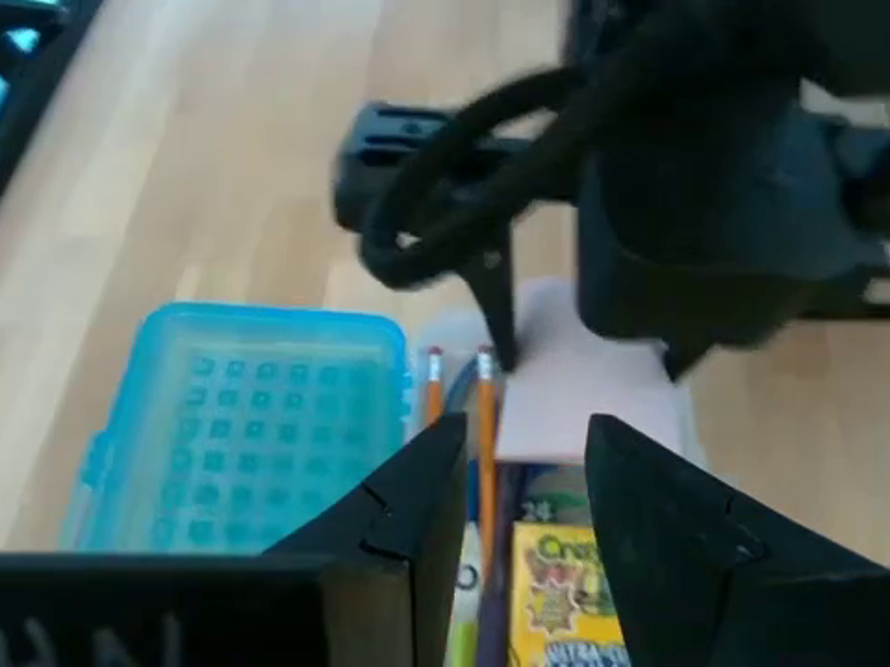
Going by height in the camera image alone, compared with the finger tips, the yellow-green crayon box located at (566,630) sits lower.
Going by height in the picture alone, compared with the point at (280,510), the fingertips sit higher.
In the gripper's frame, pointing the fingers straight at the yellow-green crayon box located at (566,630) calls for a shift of 2.6 cm to the right and 13.4 cm down.
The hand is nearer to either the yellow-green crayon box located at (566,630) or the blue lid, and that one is the yellow-green crayon box.
